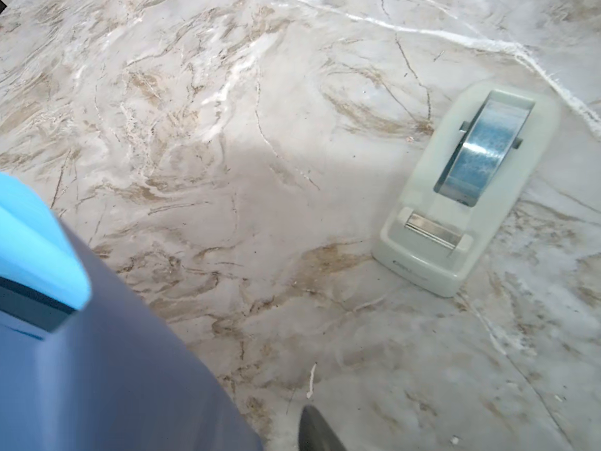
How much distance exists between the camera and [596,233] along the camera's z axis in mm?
250

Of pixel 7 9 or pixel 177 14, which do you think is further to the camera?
pixel 7 9

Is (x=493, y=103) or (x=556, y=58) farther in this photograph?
(x=556, y=58)

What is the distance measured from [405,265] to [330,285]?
0.150 feet

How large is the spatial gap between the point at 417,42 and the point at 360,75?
57 millimetres

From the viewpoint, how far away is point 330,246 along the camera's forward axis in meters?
0.253

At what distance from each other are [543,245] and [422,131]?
0.104 metres

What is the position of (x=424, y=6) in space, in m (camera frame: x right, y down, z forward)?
(0.108, -0.191, 0.361)

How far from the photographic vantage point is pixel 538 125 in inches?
8.92

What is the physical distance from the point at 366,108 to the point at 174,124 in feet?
0.567

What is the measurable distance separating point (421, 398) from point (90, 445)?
19.1 centimetres

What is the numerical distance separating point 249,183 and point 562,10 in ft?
0.928

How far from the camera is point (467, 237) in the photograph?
203 mm

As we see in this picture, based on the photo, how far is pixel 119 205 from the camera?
0.922 feet

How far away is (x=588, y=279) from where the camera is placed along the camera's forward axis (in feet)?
0.780

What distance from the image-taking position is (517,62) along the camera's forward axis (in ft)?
1.041

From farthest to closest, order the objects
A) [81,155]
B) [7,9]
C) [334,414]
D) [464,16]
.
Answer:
[7,9] → [464,16] → [81,155] → [334,414]

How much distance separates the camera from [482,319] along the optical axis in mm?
229

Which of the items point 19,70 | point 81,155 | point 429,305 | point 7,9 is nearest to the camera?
point 429,305

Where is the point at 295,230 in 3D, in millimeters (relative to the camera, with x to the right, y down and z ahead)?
(-6, 4, 261)

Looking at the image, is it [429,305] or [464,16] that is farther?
[464,16]

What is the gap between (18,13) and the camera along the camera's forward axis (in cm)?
45.9

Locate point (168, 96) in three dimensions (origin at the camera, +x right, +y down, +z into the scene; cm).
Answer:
(-13.7, -12.5, 33.9)
